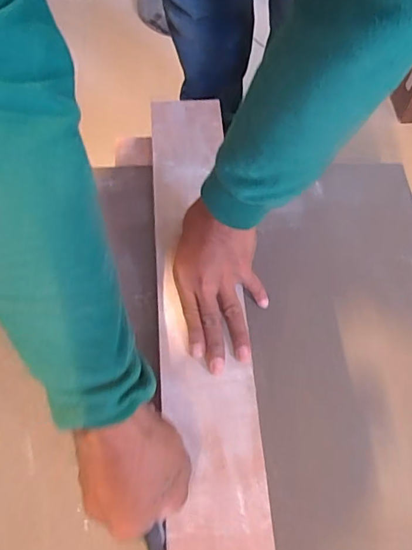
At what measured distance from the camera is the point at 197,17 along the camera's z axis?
685 millimetres

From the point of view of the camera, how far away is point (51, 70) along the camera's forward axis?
0.25 m

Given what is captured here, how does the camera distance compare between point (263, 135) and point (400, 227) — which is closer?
point (263, 135)

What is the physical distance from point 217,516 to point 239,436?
2.91 inches

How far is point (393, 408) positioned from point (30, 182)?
17.39 inches

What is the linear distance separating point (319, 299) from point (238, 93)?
0.56 m

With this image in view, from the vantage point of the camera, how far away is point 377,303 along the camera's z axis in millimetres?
550

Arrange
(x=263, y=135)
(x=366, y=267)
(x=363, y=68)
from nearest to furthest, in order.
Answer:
1. (x=363, y=68)
2. (x=263, y=135)
3. (x=366, y=267)

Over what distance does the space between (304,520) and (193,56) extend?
730 millimetres

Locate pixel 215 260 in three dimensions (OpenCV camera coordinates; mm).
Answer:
(12, -16, 464)

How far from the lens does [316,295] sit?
54.7 centimetres

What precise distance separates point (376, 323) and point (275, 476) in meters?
0.22

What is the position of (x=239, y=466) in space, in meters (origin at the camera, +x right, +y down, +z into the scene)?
(0.036, 0.188, 0.448)

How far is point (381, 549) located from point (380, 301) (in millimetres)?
268

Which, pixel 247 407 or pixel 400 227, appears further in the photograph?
pixel 400 227

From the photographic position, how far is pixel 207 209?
44.3 cm

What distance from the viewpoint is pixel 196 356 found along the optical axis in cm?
49.3

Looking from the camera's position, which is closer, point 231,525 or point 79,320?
point 79,320

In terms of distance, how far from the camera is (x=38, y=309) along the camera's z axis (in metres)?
0.26

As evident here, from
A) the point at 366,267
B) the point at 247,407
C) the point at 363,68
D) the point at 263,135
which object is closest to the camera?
the point at 363,68

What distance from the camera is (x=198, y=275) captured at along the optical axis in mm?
474

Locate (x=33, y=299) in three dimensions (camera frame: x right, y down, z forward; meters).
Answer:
(-0.094, 0.013, 0.260)

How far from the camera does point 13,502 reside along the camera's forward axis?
1.516 feet
